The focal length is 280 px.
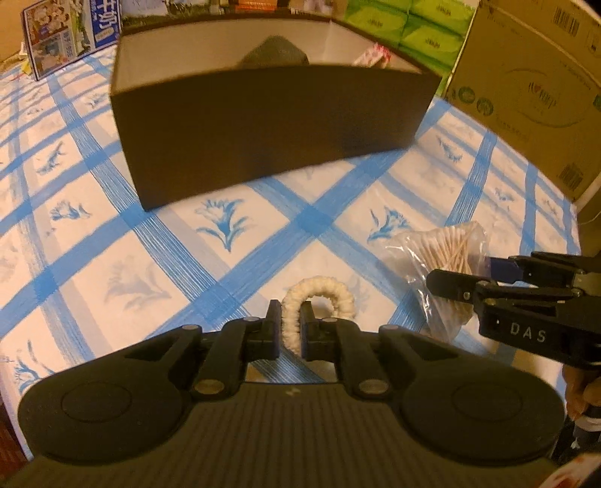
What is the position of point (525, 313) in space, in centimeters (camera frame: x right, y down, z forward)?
(10.8, 3.5, 9.3)

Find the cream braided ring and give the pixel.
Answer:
(320, 300)

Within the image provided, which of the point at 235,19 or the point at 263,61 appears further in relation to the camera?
the point at 235,19

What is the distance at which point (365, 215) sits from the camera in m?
0.262

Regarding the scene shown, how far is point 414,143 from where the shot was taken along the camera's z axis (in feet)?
1.173

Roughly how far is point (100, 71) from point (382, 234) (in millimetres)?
615

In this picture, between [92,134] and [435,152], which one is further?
[435,152]

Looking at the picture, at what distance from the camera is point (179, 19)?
0.271 meters

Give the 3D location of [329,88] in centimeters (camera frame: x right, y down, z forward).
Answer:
(3.2, -12.8, 21.3)

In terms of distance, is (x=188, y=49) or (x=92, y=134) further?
(x=188, y=49)

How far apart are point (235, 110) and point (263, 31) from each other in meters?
0.269

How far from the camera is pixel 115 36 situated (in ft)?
1.643

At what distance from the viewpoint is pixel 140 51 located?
0.914ft

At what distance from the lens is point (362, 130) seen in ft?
0.911

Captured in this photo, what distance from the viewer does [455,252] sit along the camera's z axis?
0.188 metres

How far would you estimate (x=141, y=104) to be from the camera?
151 mm

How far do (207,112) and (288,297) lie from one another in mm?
140

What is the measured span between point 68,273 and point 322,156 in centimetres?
27.1
